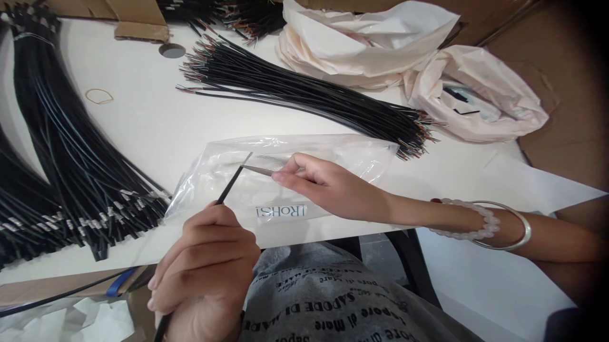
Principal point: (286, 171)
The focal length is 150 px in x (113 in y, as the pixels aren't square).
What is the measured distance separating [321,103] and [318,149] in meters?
0.18

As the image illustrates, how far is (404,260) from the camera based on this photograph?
0.39m

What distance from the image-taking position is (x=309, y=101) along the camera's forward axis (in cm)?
30.1

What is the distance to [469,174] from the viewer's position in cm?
33.5

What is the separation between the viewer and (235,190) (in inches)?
10.13

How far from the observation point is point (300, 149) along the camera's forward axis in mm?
189

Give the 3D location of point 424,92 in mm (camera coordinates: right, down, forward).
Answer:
(286, -216, 312)

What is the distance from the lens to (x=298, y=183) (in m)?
0.14

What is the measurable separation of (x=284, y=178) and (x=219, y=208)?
0.06m

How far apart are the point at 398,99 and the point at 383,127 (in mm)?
139

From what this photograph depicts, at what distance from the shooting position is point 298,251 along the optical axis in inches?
13.72

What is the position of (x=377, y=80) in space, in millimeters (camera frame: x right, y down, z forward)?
(202, -266, 332)

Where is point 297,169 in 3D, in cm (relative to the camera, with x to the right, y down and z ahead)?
(1.2, -0.3, 16.2)

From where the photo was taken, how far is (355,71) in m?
0.28

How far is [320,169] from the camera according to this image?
133 mm

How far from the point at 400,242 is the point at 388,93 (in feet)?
1.63
